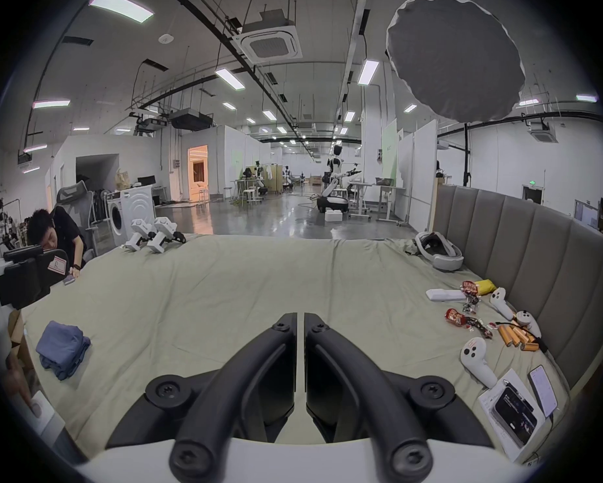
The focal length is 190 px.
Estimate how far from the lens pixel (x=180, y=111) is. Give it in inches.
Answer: About 177.6 inches.
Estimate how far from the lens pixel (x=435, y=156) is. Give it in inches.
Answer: About 75.5 inches.
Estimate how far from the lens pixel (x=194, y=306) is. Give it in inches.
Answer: About 17.4 inches.
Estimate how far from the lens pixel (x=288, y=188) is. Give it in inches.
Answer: About 268.4 inches.
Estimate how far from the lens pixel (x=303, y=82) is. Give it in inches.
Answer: About 202.4 inches.
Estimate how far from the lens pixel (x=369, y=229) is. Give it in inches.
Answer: About 119.7 inches.
